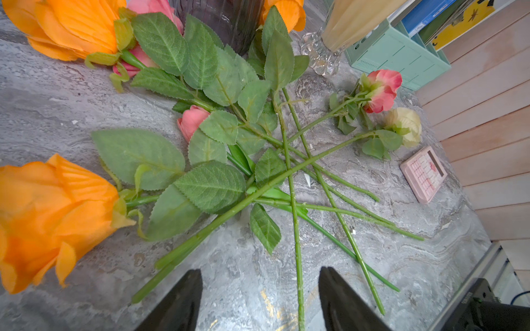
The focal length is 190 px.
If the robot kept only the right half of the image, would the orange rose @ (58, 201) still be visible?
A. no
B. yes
A
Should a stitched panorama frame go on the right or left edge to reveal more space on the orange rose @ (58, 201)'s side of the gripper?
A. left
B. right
A
